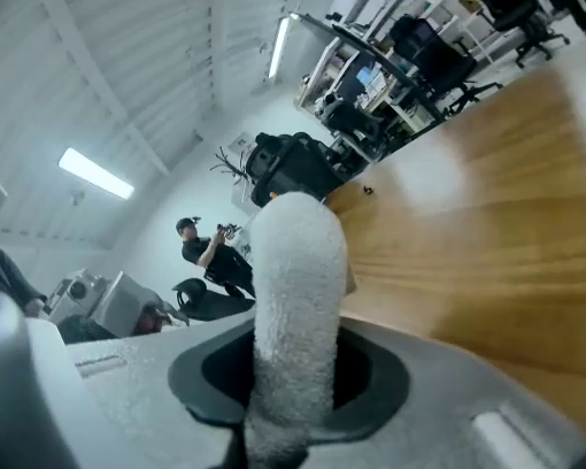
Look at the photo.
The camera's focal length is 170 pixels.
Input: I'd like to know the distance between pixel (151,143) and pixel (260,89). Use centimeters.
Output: 252.3 centimeters.
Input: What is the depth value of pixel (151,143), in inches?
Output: 76.6 inches.
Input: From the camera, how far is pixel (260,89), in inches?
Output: 119.3 inches.
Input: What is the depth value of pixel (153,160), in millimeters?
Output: 2014 millimeters.
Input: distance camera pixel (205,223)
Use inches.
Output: 103.8 inches.
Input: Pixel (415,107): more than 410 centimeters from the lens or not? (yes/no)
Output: No.
